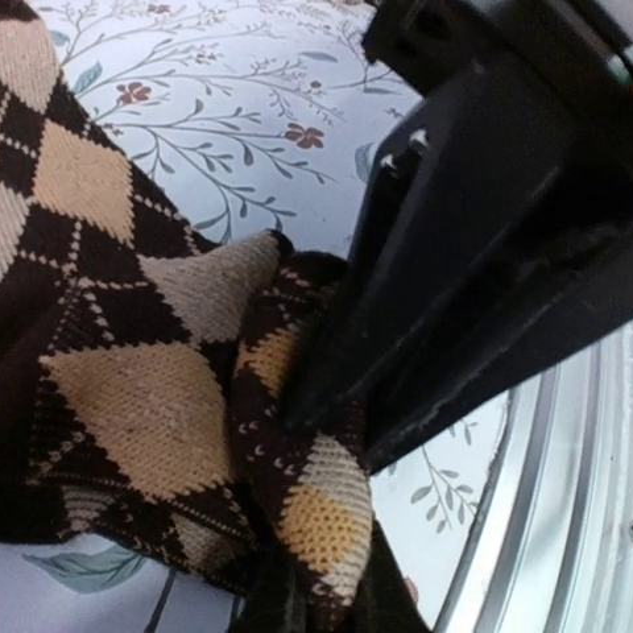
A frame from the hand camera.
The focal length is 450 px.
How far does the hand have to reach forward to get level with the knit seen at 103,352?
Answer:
The knit seen at 103,352 lies ahead of the gripper tips, along the gripper axis, by 0.5 inches.
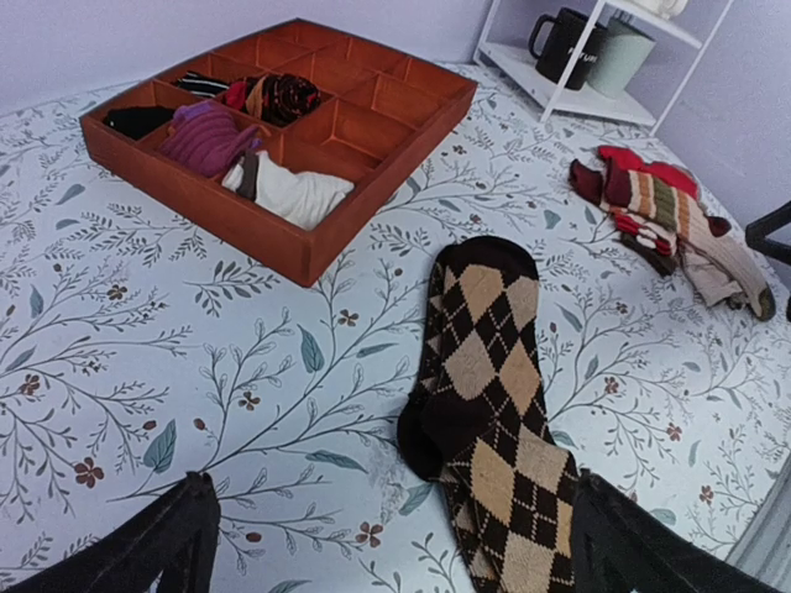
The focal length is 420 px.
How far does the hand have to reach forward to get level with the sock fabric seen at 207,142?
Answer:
The sock fabric seen at 207,142 lies ahead of the gripper tips, along the gripper axis, by 9.5 inches.
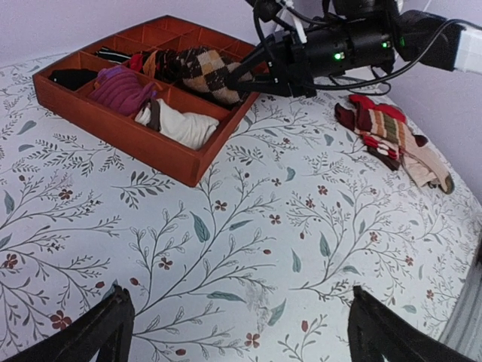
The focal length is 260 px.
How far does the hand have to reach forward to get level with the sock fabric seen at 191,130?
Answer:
The sock fabric seen at 191,130 lies ahead of the gripper tips, along the gripper axis, by 8.0 inches.
